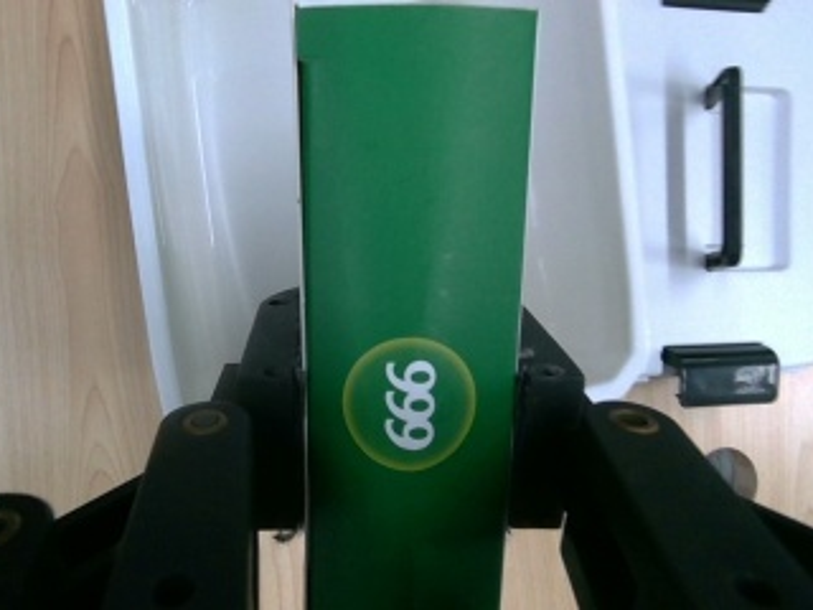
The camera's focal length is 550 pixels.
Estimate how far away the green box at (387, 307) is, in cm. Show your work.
Physical size ≈ 2.7 cm
Opposite edges: (306, 307), (519, 307)
Size in the image = 519 - 306 = 213 px
Distance from the camera = focal length × physical size / size in the image = 550 × 2.7 / 213 = 7.0 cm
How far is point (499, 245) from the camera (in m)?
0.068
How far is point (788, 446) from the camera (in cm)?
36.7
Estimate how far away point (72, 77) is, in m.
0.290
